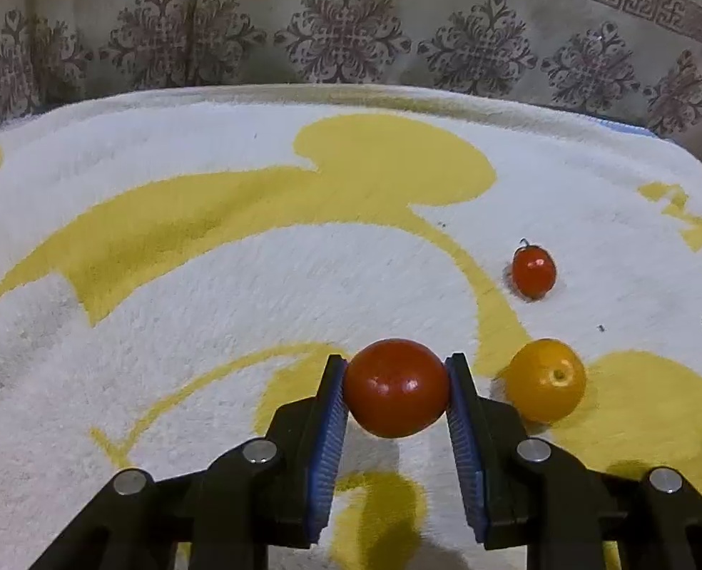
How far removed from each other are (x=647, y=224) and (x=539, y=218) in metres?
0.095

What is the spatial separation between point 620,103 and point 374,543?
57.6 centimetres

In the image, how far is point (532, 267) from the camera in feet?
0.729

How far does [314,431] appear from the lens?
0.091m

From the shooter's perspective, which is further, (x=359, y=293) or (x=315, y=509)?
(x=359, y=293)

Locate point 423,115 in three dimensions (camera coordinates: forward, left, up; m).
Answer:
(0.375, -0.064, 0.154)

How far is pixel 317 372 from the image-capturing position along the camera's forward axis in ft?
0.630

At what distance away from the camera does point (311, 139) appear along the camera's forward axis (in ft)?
1.052

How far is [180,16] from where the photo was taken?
0.358 metres

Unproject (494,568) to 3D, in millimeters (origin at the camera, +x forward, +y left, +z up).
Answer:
(135, -51, -109)

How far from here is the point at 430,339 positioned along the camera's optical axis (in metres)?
0.209

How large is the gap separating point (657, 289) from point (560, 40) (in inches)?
13.27

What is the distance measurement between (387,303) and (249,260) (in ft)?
0.252

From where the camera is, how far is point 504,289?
0.235 m

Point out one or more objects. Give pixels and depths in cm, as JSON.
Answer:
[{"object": "red tomato", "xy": [397, 387], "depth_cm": 10.5}, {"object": "small tomato", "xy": [533, 270], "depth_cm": 22.2}, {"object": "towel-covered table", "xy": [115, 298], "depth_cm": 20.0}]

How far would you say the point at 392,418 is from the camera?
0.107 m

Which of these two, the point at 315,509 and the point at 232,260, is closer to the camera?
the point at 315,509

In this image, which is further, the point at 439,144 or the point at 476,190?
the point at 439,144
